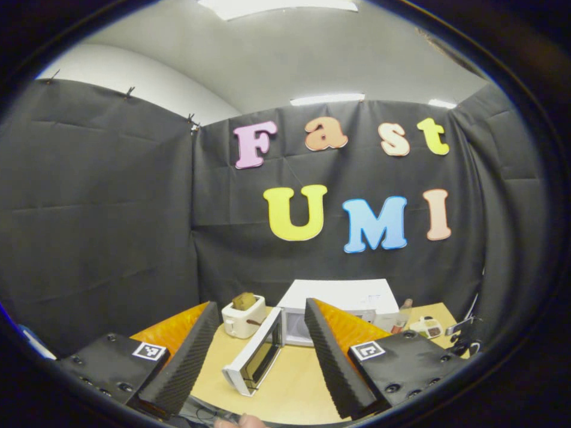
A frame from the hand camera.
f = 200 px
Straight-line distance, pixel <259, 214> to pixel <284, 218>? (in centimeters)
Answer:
15cm
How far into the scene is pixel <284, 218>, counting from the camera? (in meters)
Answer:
1.09m
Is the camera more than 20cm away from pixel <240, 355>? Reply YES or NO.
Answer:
YES
